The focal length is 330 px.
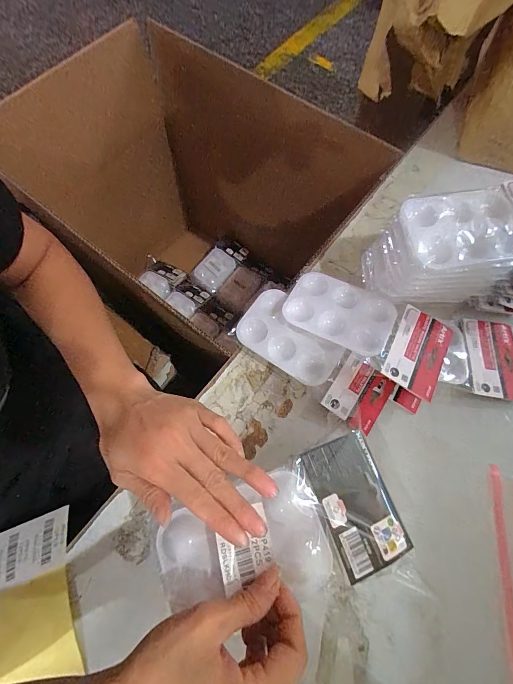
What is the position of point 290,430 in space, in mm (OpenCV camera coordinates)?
(39, 101, 379)

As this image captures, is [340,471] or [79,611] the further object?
[79,611]

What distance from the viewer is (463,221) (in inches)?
13.15

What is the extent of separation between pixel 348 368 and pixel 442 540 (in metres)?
0.20

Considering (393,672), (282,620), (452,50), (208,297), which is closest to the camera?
(282,620)

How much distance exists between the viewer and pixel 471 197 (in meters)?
0.35

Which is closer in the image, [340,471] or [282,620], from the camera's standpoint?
[282,620]

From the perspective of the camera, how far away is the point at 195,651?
18.9cm

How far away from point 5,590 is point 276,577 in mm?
300

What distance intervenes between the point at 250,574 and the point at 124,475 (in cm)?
11.5

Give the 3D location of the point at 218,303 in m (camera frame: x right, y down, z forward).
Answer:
(-0.114, -0.116, 0.996)

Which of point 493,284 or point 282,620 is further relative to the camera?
point 493,284

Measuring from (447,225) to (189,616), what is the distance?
38.8 centimetres

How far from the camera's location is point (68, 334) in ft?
0.99

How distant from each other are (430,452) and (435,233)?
236 mm

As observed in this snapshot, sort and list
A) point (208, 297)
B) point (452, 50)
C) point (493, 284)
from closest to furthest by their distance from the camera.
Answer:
point (493, 284)
point (452, 50)
point (208, 297)

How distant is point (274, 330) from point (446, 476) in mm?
249

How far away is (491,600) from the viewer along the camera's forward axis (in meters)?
0.33

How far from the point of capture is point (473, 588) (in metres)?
0.33

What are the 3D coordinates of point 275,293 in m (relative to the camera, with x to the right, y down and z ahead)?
(0.023, -0.060, 0.414)

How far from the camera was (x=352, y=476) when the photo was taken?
279mm

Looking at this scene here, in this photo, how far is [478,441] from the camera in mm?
374

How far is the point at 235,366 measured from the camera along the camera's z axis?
0.41m
